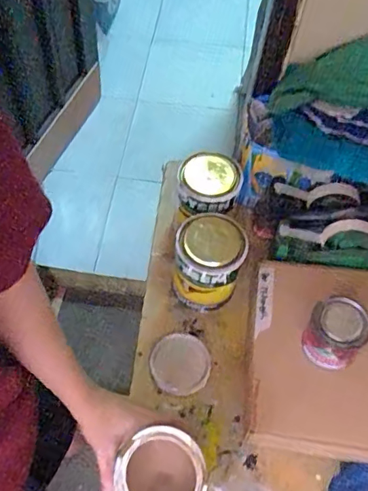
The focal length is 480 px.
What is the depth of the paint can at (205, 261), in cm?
75.3
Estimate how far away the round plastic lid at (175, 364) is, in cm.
74.5
